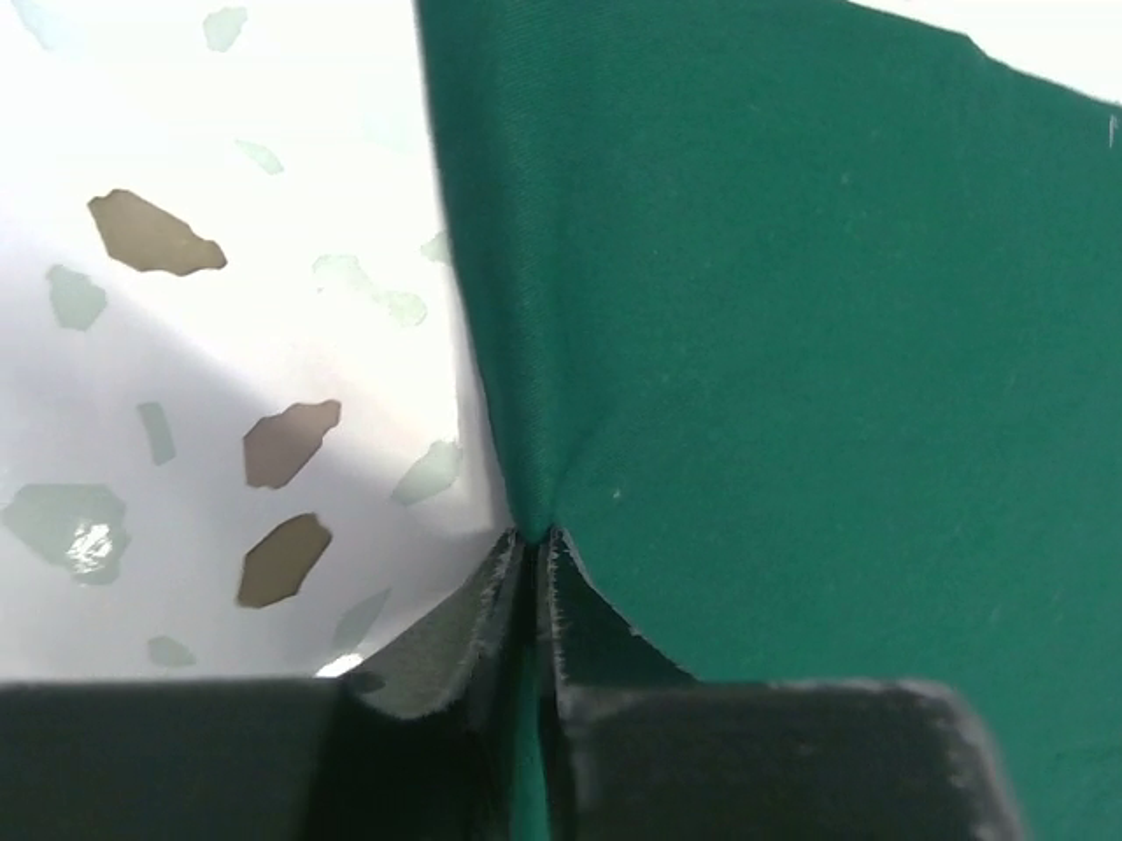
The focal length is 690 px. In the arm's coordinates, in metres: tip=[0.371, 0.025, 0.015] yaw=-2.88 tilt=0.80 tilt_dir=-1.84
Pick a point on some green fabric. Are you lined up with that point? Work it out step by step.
Green fabric: pixel (789, 253)
Where the gripper would land if lowered vertically: (529, 535)
Offset right in the picture ~ 0.073 m
Offset up in the picture ~ 0.063 m
Picture right, in the arm's axes = (cos(yaw), sin(yaw)) = (cos(-2.88), sin(-2.88)) = (-0.966, -0.259)
Picture up, in the arm's axes = (-sin(yaw), cos(yaw)) = (0.259, -0.966)
Move = offset right * picture right + offset up * picture up = 0.073 * (-0.966, -0.259) + 0.063 * (0.259, -0.966) = (-0.054, -0.080) m
Goal = tip + move = (0.371, 0.025) + (-0.054, -0.080) = (0.317, -0.055) m
Length of the move = sqrt((-0.054)**2 + (-0.080)**2) = 0.097 m
Lined up (within 0.02 m)? 0.097 >= 0.02, so no
